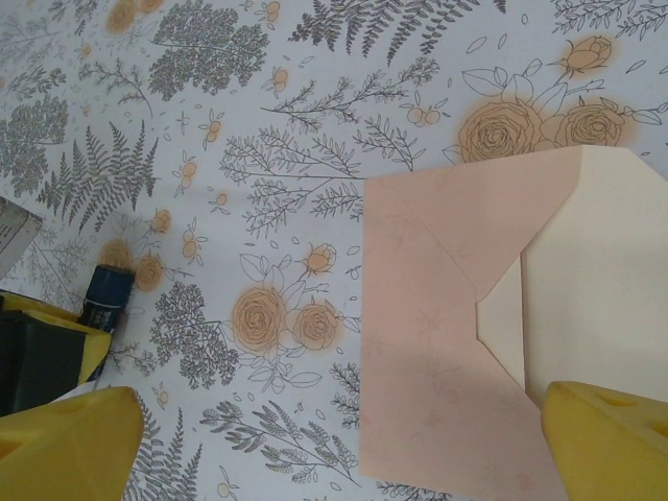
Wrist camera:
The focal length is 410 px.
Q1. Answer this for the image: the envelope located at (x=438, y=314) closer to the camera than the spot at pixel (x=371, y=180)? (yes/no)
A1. Yes

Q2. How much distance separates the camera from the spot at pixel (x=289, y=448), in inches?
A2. Around 9.1 in.

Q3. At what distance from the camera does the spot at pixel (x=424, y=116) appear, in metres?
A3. Around 0.231 m.

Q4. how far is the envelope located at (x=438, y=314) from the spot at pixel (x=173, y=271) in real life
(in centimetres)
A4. About 19.0 cm.

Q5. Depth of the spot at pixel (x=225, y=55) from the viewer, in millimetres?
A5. It's roughly 308 mm from the lens.

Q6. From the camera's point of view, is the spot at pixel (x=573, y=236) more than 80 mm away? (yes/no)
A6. Yes

